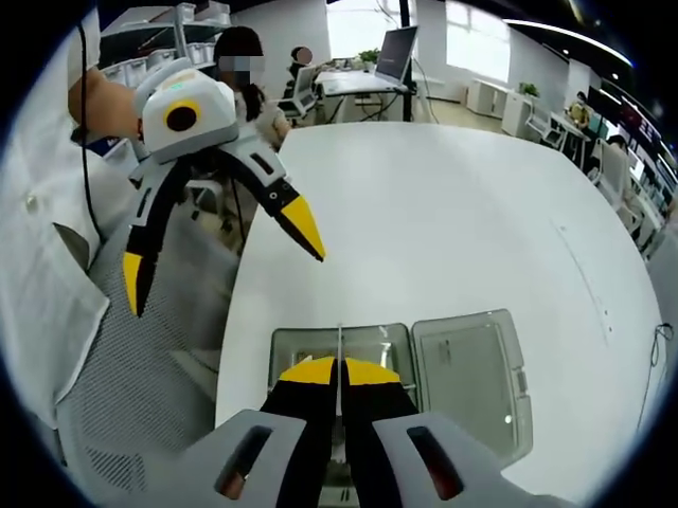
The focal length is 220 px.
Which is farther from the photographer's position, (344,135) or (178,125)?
(344,135)

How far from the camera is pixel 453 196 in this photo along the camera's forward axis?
350 millimetres

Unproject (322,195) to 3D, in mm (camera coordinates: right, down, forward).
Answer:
(-29, -110, 372)

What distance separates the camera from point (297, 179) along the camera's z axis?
0.41 meters

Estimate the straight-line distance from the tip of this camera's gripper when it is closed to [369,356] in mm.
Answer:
87

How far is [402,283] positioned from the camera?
0.26m

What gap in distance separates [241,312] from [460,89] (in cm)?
540.1

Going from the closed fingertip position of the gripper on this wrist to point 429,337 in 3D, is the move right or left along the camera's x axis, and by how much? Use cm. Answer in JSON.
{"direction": "right", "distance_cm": 7.7}

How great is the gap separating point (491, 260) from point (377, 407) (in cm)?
28.3

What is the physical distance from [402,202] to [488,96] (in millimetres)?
4859

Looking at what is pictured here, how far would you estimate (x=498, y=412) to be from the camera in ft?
0.43

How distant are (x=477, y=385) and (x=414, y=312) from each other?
10.6cm

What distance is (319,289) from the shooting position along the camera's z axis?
26.0 centimetres

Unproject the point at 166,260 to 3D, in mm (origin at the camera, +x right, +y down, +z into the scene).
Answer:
(-199, 2, 203)

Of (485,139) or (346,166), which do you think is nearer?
(346,166)

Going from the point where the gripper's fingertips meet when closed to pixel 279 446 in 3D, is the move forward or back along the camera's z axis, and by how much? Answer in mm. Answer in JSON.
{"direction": "back", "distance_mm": 83}

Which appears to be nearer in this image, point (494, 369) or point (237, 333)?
point (494, 369)

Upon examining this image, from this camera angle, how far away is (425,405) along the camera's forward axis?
14.1 centimetres

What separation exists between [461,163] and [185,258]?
0.55 m

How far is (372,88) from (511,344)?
746 mm

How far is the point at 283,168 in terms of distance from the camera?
6.46 inches

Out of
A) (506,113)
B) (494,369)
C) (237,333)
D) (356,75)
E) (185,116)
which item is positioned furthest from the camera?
(506,113)

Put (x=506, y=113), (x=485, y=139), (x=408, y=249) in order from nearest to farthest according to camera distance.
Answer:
(x=408, y=249)
(x=485, y=139)
(x=506, y=113)

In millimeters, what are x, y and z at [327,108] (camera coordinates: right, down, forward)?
(-147, -1857, 2307)

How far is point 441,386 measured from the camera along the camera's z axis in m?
0.16

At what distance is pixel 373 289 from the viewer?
0.25 metres

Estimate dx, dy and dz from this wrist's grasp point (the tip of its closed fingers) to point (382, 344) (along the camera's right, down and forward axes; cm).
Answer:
(3.8, 2.1, 7.9)
